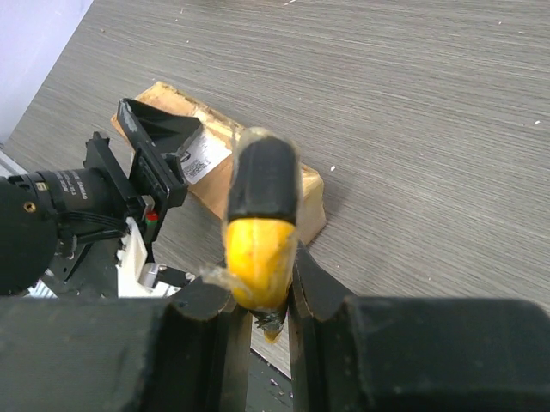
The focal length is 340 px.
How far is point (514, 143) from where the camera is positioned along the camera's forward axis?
0.277m

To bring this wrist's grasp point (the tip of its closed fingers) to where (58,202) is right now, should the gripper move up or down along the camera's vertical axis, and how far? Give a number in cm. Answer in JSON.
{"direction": "up", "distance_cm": 2.0}

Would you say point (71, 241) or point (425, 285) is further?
point (425, 285)

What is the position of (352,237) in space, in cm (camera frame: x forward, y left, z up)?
(30.8, -7.0, -2.9)

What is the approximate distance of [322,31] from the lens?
15.29 inches

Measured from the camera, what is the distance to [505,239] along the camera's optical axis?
10.24 inches

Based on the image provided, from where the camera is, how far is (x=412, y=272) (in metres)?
0.280

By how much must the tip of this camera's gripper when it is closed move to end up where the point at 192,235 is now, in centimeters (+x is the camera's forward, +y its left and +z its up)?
(23.0, 9.2, -1.6)

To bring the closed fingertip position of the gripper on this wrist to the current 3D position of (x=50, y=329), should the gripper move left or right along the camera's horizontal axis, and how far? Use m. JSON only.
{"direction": "left", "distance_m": 0.019}

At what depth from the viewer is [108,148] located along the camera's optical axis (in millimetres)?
257

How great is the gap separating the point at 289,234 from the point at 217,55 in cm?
43.2

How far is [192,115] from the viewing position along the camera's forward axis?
32.2cm

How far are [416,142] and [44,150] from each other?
56.0 cm

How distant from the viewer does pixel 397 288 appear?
28.1 centimetres

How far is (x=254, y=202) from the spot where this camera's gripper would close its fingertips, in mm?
78

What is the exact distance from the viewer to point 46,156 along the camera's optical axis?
535 mm

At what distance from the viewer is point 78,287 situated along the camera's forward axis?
1.379 ft

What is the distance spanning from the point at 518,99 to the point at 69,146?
22.82 inches

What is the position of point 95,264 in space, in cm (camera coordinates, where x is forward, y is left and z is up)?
(42.2, 22.8, -7.5)

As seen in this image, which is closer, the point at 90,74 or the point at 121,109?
the point at 121,109

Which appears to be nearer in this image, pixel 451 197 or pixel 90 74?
pixel 451 197

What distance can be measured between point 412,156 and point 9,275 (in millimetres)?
314

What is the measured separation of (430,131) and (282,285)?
0.279 meters

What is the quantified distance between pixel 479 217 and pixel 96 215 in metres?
0.294

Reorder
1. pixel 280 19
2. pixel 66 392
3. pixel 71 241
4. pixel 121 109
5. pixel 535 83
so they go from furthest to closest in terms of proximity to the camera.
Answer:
pixel 280 19 → pixel 535 83 → pixel 121 109 → pixel 71 241 → pixel 66 392

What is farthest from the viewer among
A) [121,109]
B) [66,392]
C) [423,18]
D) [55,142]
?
[55,142]

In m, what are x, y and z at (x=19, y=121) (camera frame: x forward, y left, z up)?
(0.601, 0.464, 0.152)
